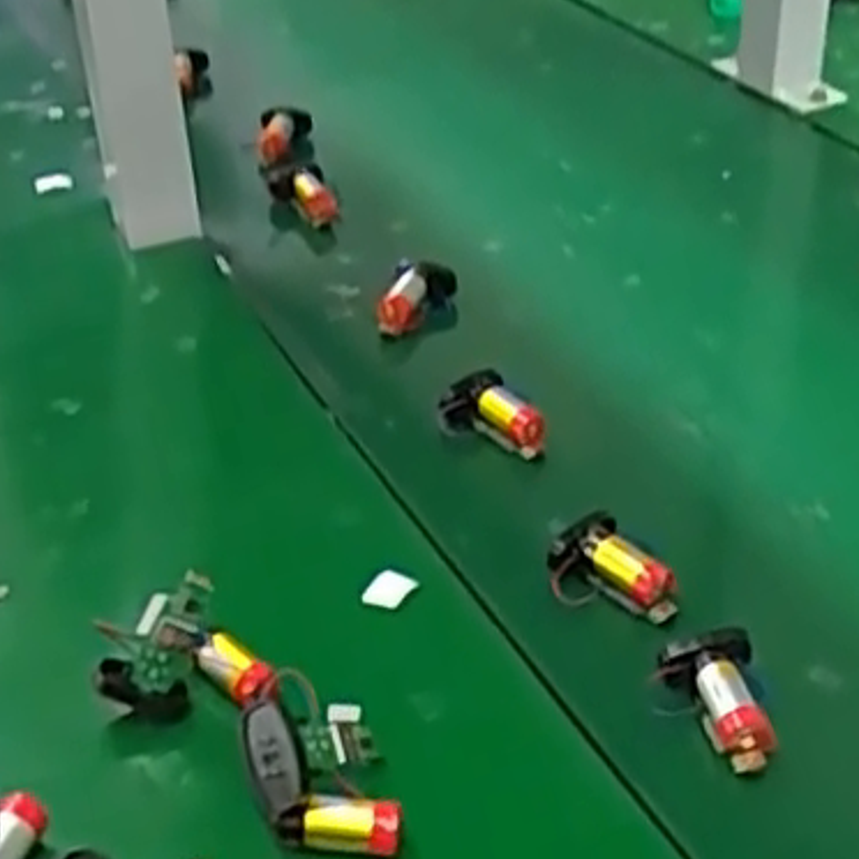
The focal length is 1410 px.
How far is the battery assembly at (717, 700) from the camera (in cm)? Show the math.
Endpoints: (702, 633), (741, 775)
Physical size: about 5.0 cm
Size in pixels = sqrt((741 - 702)^2 + (775 - 633)^2) = 147 px
Depth = focal length * physical size / size in pixels = 1410 * 5.0 / 147 = 48.0 cm
